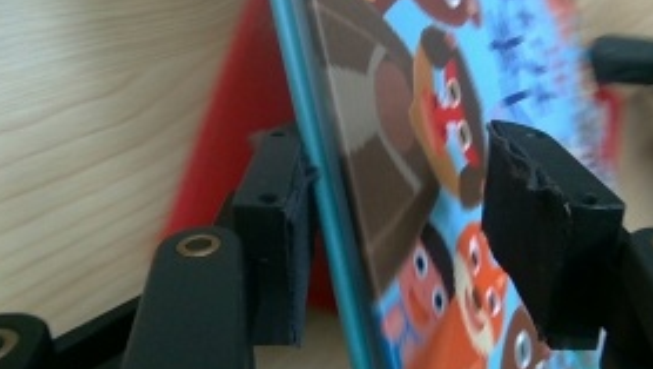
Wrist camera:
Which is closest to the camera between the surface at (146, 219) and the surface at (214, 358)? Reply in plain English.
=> In the depth comparison of the surface at (146, 219) and the surface at (214, 358), the closer one is the surface at (214, 358).
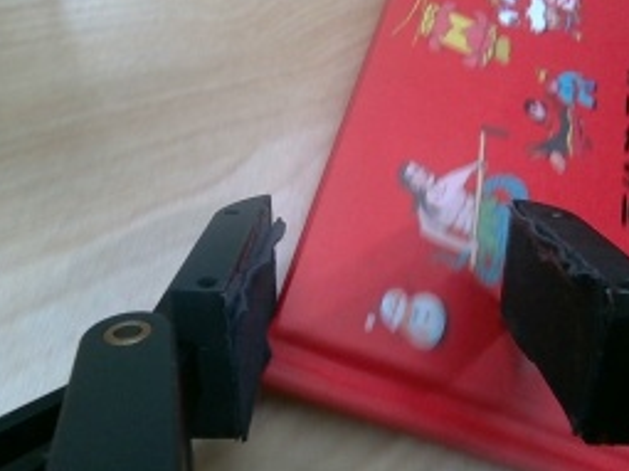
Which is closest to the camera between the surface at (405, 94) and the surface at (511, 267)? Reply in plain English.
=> In the depth comparison of the surface at (405, 94) and the surface at (511, 267), the closer one is the surface at (511, 267).
